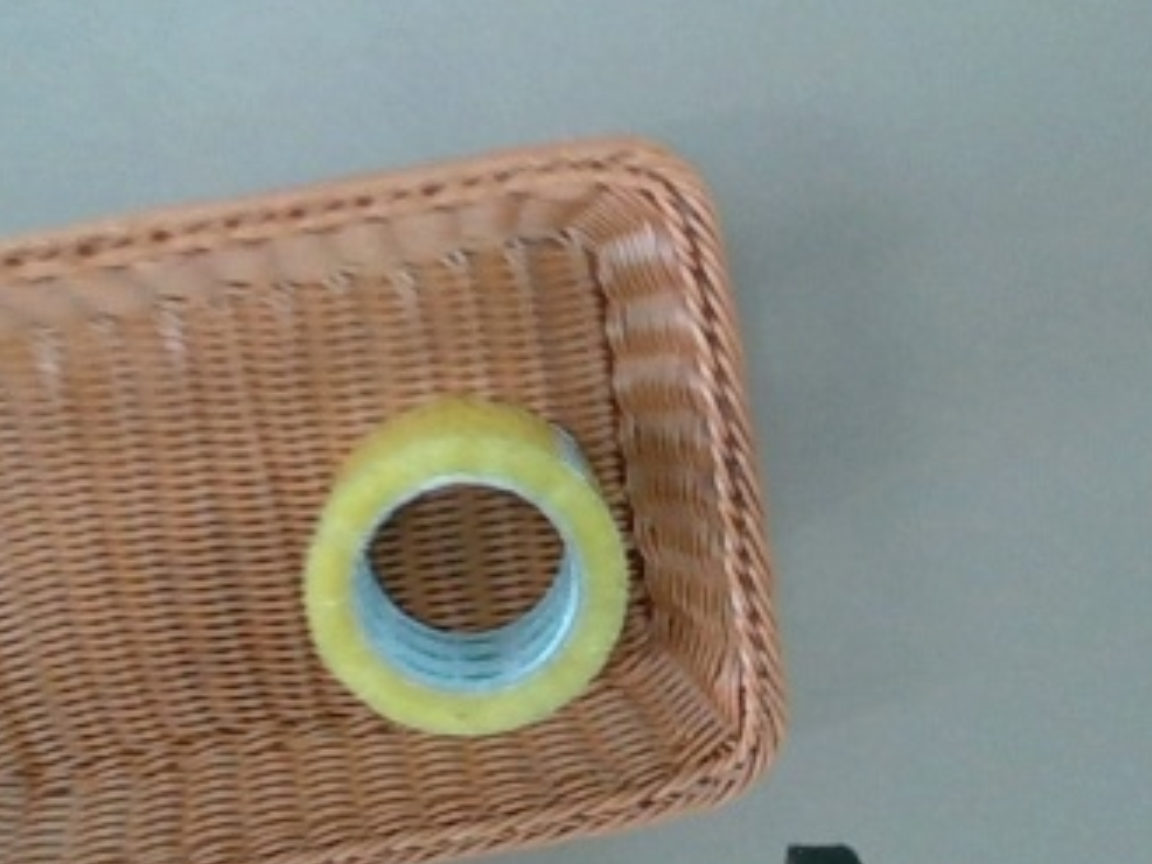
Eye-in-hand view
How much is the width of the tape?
11.2 centimetres
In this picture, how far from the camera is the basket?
42.5 centimetres
